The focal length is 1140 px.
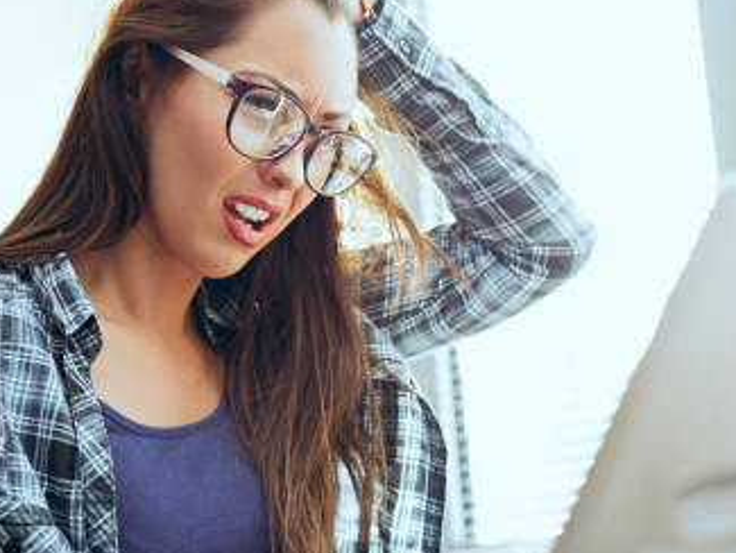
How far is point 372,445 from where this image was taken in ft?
4.26

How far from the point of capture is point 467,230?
61.2 inches

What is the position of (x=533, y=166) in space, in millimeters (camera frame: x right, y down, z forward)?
(216, -143, 1520)

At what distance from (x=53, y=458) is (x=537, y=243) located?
2.47 ft

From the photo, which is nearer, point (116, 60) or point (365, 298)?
point (116, 60)

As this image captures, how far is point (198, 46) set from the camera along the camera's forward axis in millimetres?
1214

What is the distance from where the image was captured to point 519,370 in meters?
2.05

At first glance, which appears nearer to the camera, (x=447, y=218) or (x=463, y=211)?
(x=463, y=211)

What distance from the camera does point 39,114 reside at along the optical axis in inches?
105

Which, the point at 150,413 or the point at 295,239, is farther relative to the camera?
the point at 295,239

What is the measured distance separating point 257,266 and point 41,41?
1.54 metres

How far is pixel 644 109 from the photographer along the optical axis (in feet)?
6.09

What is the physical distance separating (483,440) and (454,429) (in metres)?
0.10

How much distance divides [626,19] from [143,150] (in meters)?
0.95

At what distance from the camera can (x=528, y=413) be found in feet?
6.67

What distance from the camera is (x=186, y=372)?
1.28 m

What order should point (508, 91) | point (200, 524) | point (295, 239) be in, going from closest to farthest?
point (200, 524) → point (295, 239) → point (508, 91)

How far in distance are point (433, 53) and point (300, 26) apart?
0.94 ft

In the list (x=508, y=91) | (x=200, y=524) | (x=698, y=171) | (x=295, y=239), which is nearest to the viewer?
(x=200, y=524)

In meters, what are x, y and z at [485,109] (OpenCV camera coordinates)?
(0.15, -0.22, 1.51)

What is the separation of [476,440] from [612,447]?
1.76 m

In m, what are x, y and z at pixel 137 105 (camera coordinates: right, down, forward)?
(-0.26, -0.19, 1.27)

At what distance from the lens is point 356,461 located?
4.19 feet
